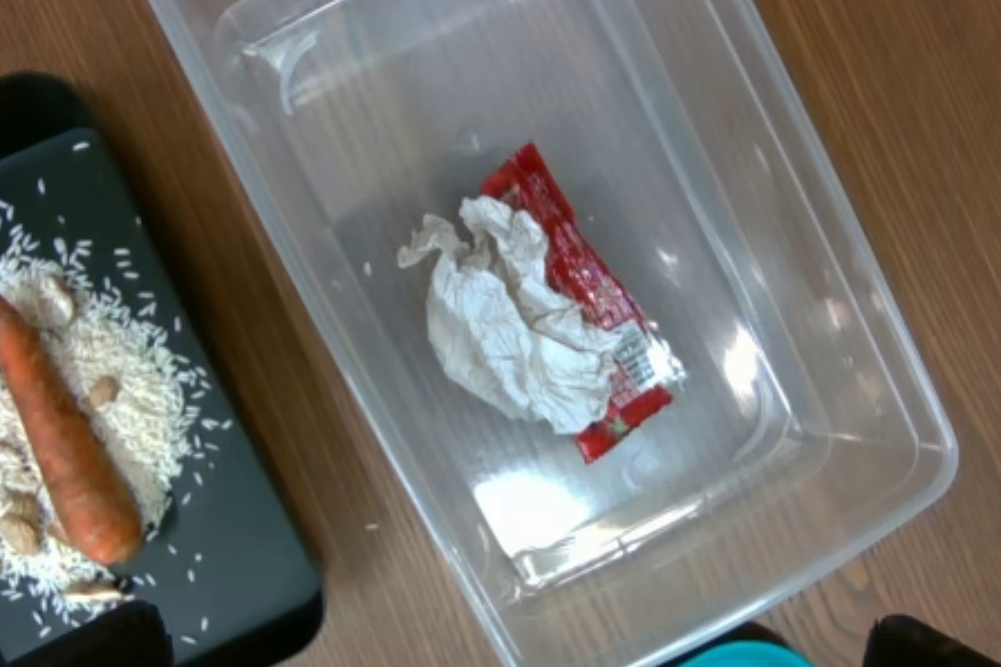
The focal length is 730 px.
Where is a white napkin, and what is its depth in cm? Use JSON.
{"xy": [513, 341], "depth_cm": 29.4}
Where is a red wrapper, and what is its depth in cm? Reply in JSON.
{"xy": [520, 184], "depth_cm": 30.3}
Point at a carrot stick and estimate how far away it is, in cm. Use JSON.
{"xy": [92, 498], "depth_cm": 31.4}
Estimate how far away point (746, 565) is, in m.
0.369
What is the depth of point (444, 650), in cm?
35.8
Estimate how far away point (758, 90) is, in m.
0.273
